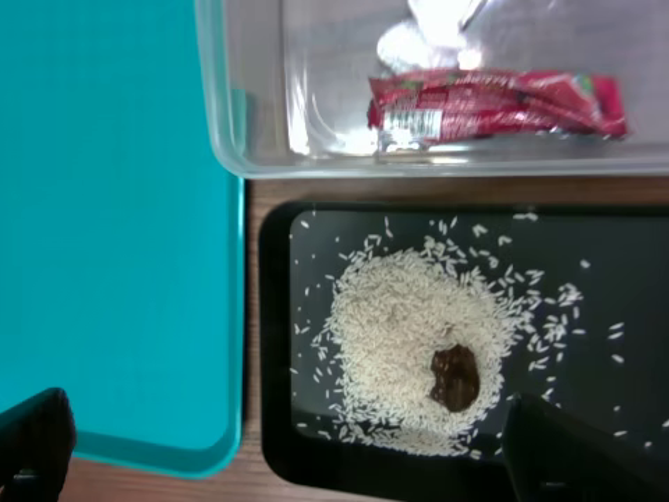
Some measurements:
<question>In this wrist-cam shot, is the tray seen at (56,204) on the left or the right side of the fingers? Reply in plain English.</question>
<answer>Hmm, left.</answer>
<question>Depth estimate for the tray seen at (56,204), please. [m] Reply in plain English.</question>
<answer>It's 0.348 metres away.</answer>
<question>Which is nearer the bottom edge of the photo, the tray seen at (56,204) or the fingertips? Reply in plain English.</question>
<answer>The fingertips are nearer the bottom of the photo than the tray seen at (56,204).</answer>
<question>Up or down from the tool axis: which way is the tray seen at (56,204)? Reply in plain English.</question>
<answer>The gripper should go down.</answer>
